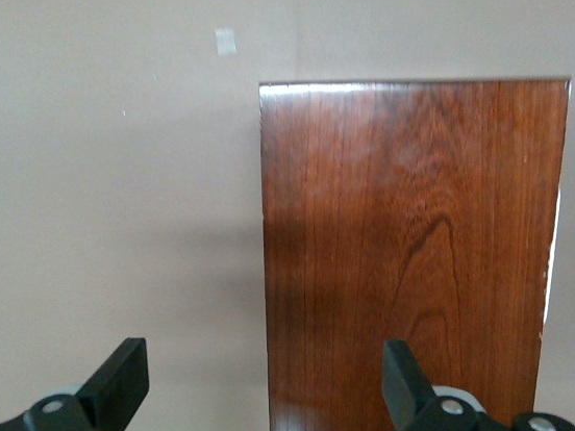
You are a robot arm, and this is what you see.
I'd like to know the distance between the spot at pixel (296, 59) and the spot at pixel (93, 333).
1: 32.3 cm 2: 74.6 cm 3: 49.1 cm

3

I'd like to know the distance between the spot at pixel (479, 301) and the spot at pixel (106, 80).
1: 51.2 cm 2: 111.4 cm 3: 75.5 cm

1

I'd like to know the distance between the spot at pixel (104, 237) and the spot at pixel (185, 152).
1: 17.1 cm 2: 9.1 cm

1

